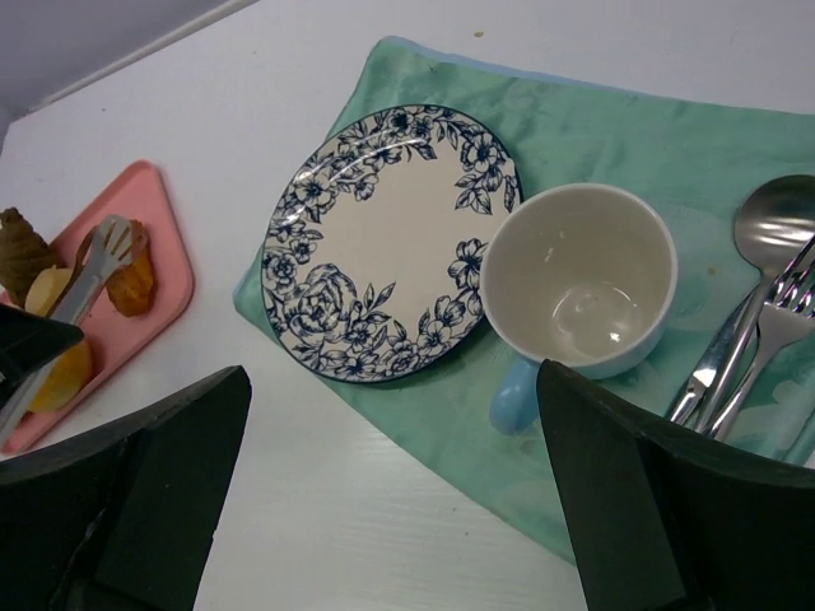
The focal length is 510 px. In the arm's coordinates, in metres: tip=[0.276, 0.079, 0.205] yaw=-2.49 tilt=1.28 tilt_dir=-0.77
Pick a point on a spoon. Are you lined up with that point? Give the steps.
Spoon: pixel (777, 210)
Going straight down, the gripper lands at: (492, 417)
Error right in the picture ≈ 0.141 m
Error up in the picture ≈ 0.105 m
Picture right, in the arm's axes = (cos(yaw), sin(yaw)) = (cos(-2.49), sin(-2.49)) = (-0.795, -0.606)
Picture up, in the arm's axes = (-sin(yaw), cos(yaw)) = (0.606, -0.795)
Move = error right × picture right + error up × picture up = 0.141 × (-0.795, -0.606) + 0.105 × (0.606, -0.795) = (-0.048, -0.169) m
Goal = tip + move = (0.276, 0.079) + (-0.048, -0.169) = (0.228, -0.090) m
Distance to move = √((-0.048)² + (-0.169)²) = 0.176 m
Lined up (within 0.02 m)? 0.176 ≥ 0.02, so no
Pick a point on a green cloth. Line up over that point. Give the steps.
Green cloth: pixel (611, 127)
Going straight down, the gripper lands at: (492, 417)
Error right in the picture ≈ 0.070 m
Error up in the picture ≈ 0.189 m
Picture right, in the arm's axes = (cos(yaw), sin(yaw)) = (cos(-2.49), sin(-2.49)) = (-0.795, -0.606)
Picture up, in the arm's axes = (-sin(yaw), cos(yaw)) = (0.606, -0.795)
Move = error right × picture right + error up × picture up = 0.070 × (-0.795, -0.606) + 0.189 × (0.606, -0.795) = (0.059, -0.193) m
Goal = tip + move = (0.276, 0.079) + (0.059, -0.193) = (0.335, -0.114) m
Distance to move = √(0.059² + (-0.193)²) = 0.202 m
Lined up to begin with (within 0.02 m)? 0.202 ≥ 0.02, so no
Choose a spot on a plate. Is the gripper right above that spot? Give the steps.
Plate: pixel (383, 243)
Going straight down, the gripper lands at: (492, 417)
Error right in the picture ≈ -0.097 m
Error up in the picture ≈ 0.146 m
Picture right, in the arm's axes = (cos(yaw), sin(yaw)) = (cos(-2.49), sin(-2.49)) = (-0.795, -0.606)
Picture up, in the arm's axes = (-sin(yaw), cos(yaw)) = (0.606, -0.795)
Move = error right × picture right + error up × picture up = -0.097 × (-0.795, -0.606) + 0.146 × (0.606, -0.795) = (0.166, -0.057) m
Goal = tip + move = (0.276, 0.079) + (0.166, -0.057) = (0.442, 0.022) m
Distance to move = √(0.166² + (-0.057)²) = 0.176 m
Lined up (within 0.02 m)? 0.176 ≥ 0.02, so no
